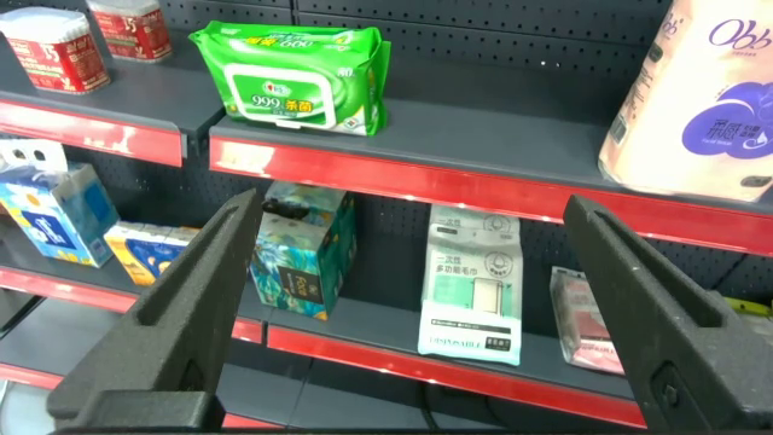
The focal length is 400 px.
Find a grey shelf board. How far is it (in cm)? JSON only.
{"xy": [513, 122], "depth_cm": 48.5}
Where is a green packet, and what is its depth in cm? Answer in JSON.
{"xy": [298, 76], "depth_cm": 38.2}
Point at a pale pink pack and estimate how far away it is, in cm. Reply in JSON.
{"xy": [689, 144], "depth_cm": 35.5}
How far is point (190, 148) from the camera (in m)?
0.432
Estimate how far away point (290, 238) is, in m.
0.581
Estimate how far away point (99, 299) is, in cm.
69.3
